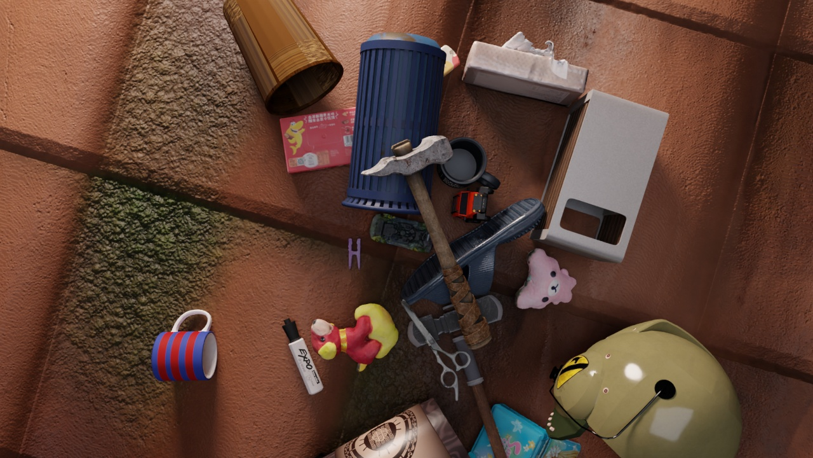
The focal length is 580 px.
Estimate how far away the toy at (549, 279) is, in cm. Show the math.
Opposite edges: (516, 294), (572, 294)
Real size ≈ 8.9 cm
Apparent size = 572 - 516 = 56 px
Depth = focal length * real size / apparent size = 580 * 8.9 / 56 = 92.2 cm
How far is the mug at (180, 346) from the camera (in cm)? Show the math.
Opposite edges: (189, 310), (189, 380)
Real size ≈ 11.1 cm
Apparent size = 380 - 310 = 70 px
Depth = focal length * real size / apparent size = 580 * 11.1 / 70 = 92.0 cm
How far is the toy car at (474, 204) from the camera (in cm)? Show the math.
Opposite edges: (451, 204), (487, 204)
Real size ≈ 5.5 cm
Apparent size = 487 - 451 = 36 px
Depth = focal length * real size / apparent size = 580 * 5.5 / 36 = 88.6 cm
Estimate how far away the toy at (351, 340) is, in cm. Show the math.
Opposite edges: (311, 337), (398, 337)
Real size ≈ 13.9 cm
Apparent size = 398 - 311 = 87 px
Depth = focal length * real size / apparent size = 580 * 13.9 / 87 = 92.7 cm
